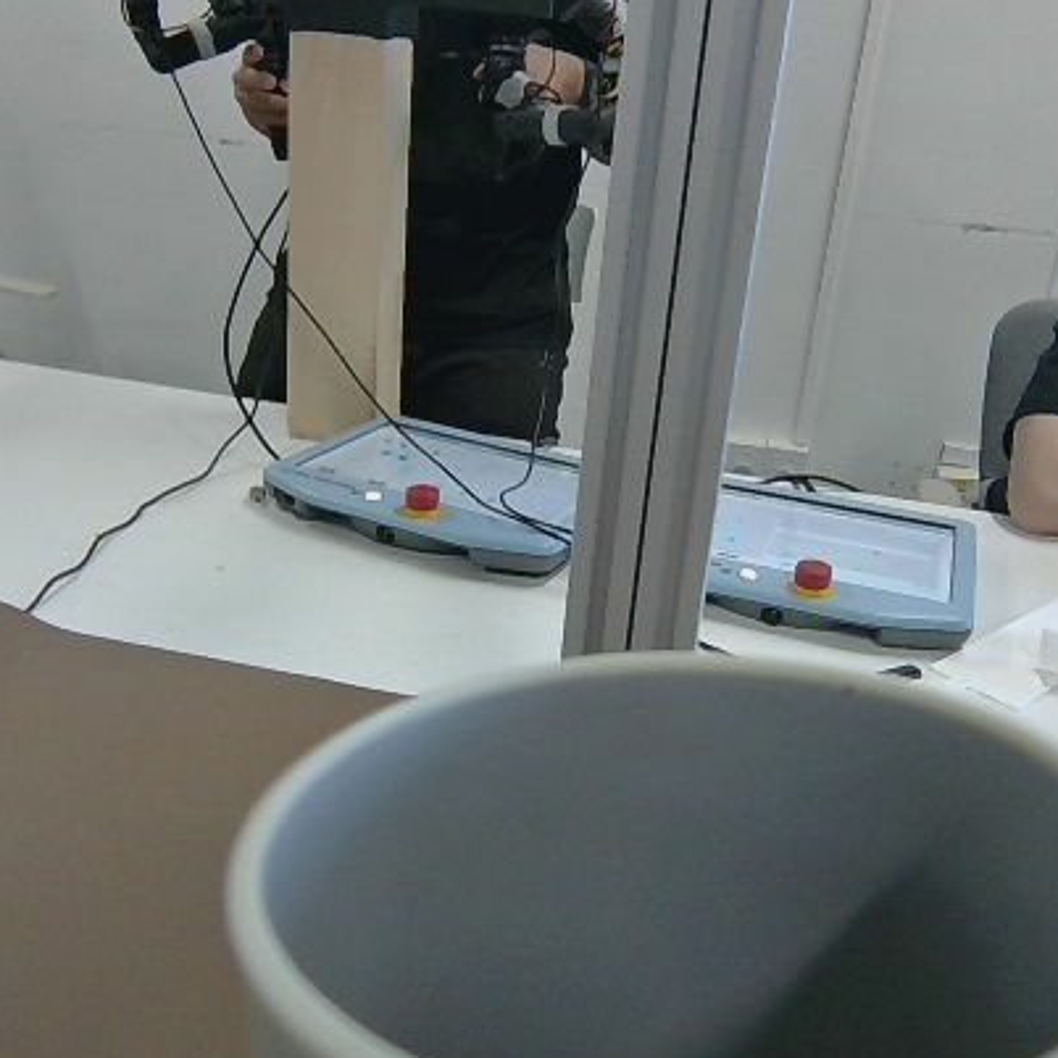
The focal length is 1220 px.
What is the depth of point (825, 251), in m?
2.336
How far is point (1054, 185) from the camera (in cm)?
222.0
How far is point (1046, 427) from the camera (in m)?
1.183
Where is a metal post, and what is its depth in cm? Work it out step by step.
Location: (667, 267)
Edge pixels: (603, 254), (752, 272)
Size in the image = sqrt((752 - 603)**2 + (272 - 254)**2) = 150 px
True size ~ 6.0 cm
Distance = focal length * true size / size in the image = 1220 * 6.0 / 150 = 48.8 cm
